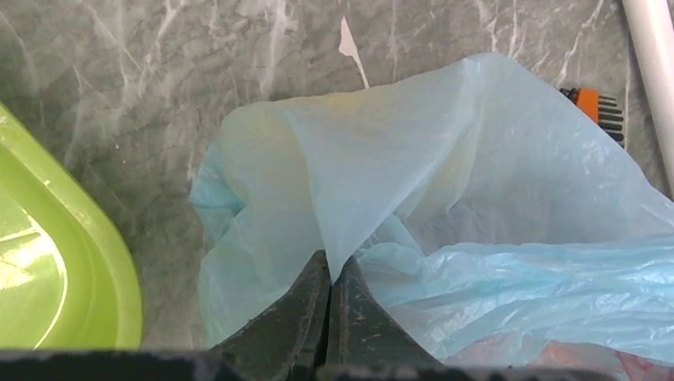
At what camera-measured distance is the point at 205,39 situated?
0.885 ft

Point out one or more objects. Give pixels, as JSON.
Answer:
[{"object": "plastic bag", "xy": [477, 151]}, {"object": "lime-green tray", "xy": [29, 188]}]

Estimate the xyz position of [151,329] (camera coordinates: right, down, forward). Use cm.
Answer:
(-9.3, 7.0, 26.5)

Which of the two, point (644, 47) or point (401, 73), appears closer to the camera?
point (401, 73)

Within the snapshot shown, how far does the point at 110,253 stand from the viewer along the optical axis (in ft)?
0.603

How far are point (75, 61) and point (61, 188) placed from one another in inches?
3.90

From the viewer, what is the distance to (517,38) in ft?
1.088

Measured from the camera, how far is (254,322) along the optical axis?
93mm

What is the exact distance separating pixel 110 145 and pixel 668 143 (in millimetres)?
355

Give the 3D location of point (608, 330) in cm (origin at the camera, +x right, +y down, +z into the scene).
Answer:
(9.6, 5.0, 17.9)

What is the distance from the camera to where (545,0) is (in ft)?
1.109

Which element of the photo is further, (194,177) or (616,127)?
(616,127)

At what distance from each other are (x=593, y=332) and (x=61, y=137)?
24.3 cm

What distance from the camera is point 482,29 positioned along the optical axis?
1.059ft

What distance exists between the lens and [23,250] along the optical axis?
24.3 cm

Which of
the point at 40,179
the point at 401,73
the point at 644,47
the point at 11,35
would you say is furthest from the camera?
the point at 644,47

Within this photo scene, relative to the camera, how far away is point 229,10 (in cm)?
27.3

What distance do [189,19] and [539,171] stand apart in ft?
0.608
